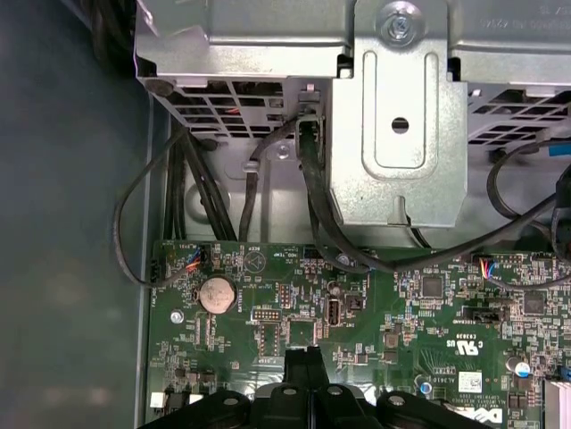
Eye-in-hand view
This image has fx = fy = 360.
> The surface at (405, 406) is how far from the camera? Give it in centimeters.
About 10 cm
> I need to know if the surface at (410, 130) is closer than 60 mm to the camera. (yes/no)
No
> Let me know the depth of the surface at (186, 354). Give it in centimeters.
About 20 cm
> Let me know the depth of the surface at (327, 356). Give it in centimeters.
About 20 cm
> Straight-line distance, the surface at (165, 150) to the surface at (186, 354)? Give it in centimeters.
About 12 cm
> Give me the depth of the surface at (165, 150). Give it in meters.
About 0.19 m
